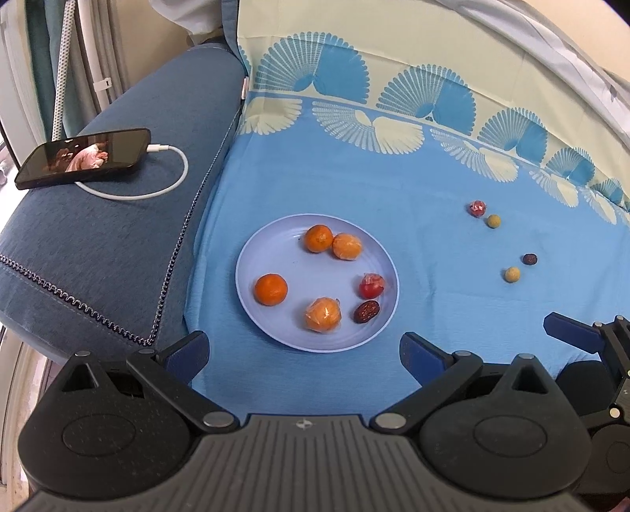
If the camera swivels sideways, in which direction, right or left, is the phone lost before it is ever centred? right
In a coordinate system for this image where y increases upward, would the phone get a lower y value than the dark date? no
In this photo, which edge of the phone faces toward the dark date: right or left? right
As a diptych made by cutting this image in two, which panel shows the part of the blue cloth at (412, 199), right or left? right
